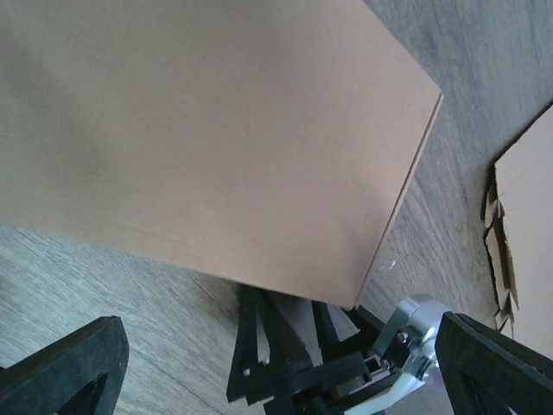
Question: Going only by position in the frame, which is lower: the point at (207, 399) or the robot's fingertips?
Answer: In the frame, the point at (207, 399) appears lower than the robot's fingertips.

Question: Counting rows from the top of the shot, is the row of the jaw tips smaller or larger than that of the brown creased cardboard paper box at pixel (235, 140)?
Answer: The row number is larger for the jaw tips.

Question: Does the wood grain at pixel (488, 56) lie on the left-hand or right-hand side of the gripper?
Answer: It's right for the wood grain at pixel (488, 56).

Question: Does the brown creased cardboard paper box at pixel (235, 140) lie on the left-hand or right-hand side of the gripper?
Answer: It's left for the brown creased cardboard paper box at pixel (235, 140).

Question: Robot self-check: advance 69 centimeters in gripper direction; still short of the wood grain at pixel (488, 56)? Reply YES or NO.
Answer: NO

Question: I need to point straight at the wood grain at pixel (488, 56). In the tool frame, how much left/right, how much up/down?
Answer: The sideways and vertical offset from the gripper's axis to the wood grain at pixel (488, 56) is 0.241 meters right and 0.070 meters up.

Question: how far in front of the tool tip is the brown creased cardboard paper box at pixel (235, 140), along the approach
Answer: 0.101 meters or so.

